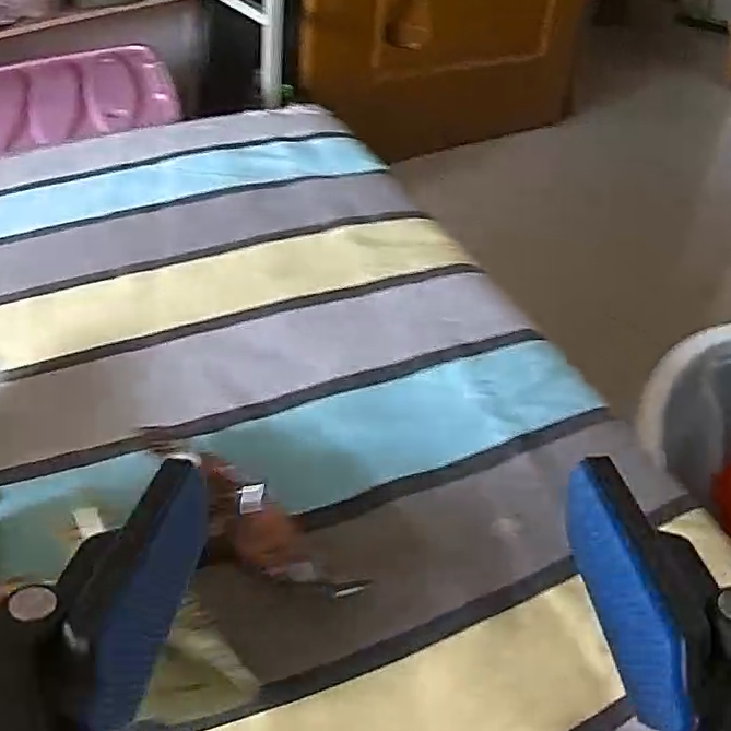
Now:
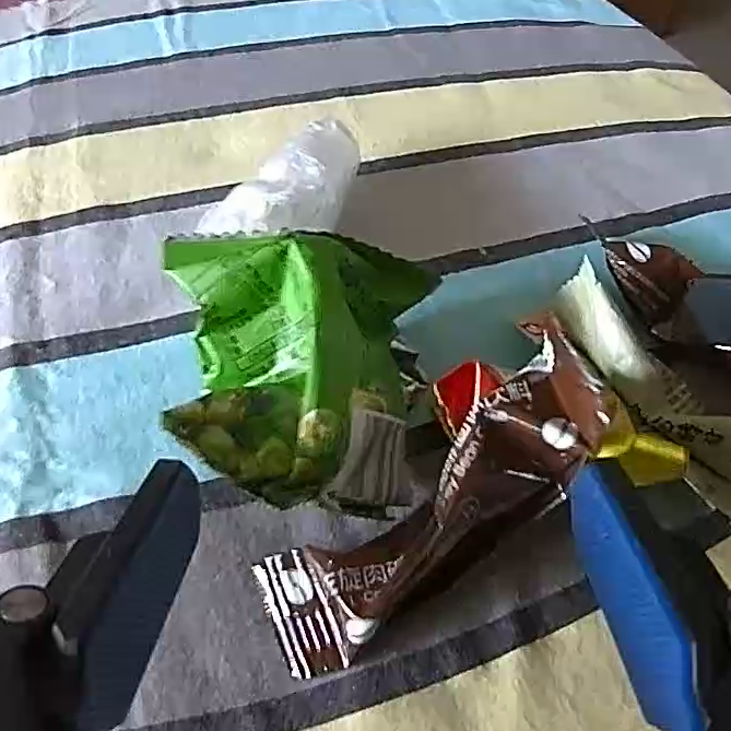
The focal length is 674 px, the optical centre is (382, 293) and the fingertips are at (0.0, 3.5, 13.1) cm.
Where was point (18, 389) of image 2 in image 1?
out of view
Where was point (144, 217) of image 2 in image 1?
out of view
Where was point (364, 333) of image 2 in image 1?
out of view
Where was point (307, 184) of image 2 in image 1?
out of view
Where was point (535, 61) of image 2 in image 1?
[227, 235]
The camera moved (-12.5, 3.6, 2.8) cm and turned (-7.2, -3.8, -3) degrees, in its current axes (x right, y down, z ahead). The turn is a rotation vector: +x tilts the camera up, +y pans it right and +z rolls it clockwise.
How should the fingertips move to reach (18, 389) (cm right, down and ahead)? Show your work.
Match in image 1: out of view, so can't triangulate
Estimated depth ≈ 15.2 cm
Right of the camera ≈ -9.3 cm
Down from the camera ≈ 2.4 cm
From the fingertips = (right, down, depth) - fingertips = (-9.3, 2.4, 15.2) - (0.0, 3.5, 13.1) = (-9.3, -1.1, 2.1) cm
Between the fingers? no
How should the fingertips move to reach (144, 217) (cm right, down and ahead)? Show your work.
Match in image 1: out of view, so can't triangulate
Estimated depth ≈ 19.9 cm
Right of the camera ≈ -7.4 cm
Down from the camera ≈ -2.3 cm
From the fingertips = (right, down, depth) - fingertips = (-7.4, -2.3, 19.9) - (0.0, 3.5, 13.1) = (-7.4, -5.8, 6.8) cm
Between the fingers? no
